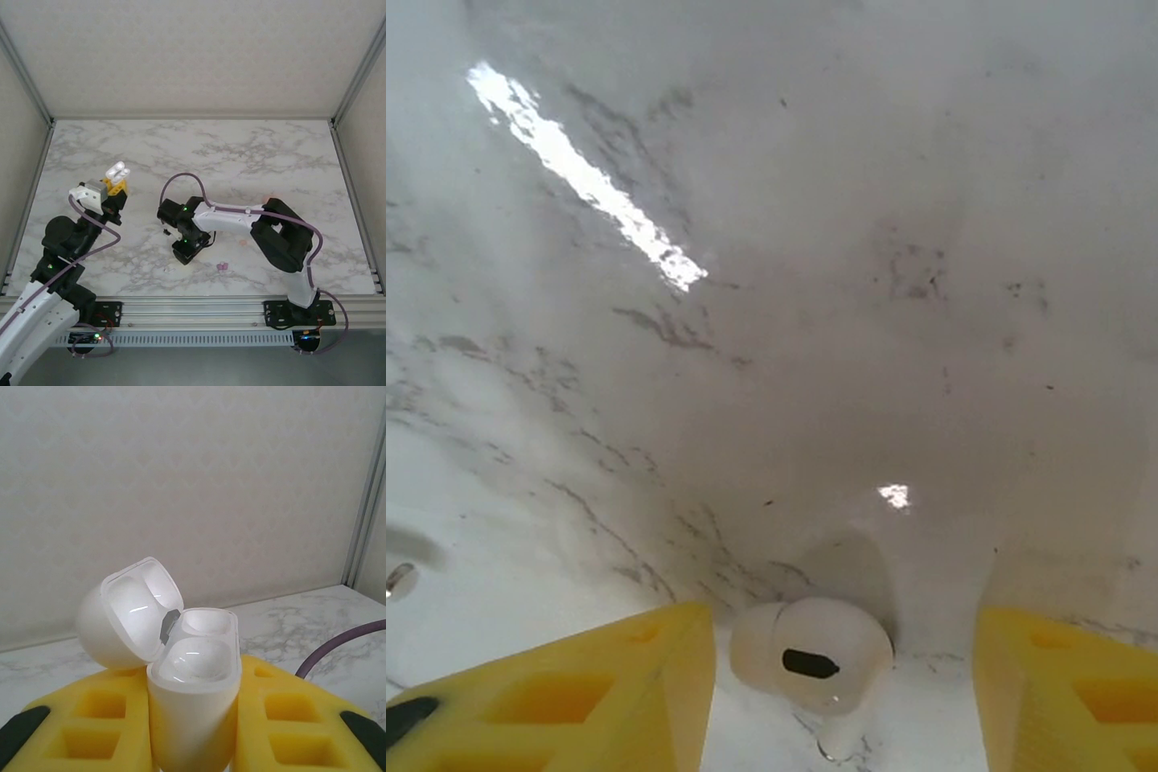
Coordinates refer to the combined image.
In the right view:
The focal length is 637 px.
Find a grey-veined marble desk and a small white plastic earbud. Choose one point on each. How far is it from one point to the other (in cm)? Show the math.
Grey-veined marble desk: at (970, 241), depth ≈ 6.8 cm
Small white plastic earbud: at (811, 653), depth ≈ 8.1 cm
Difference in the image plane ≈ 5.3 cm
Depth difference = 8.1 − 6.8 = 1.3 cm
Distance = √(difference in the image plane² + depth difference²) = √(5.3² + 1.3²) = 5.5 cm
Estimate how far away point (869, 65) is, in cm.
6.2
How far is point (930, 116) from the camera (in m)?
0.063
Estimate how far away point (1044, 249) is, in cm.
6.8
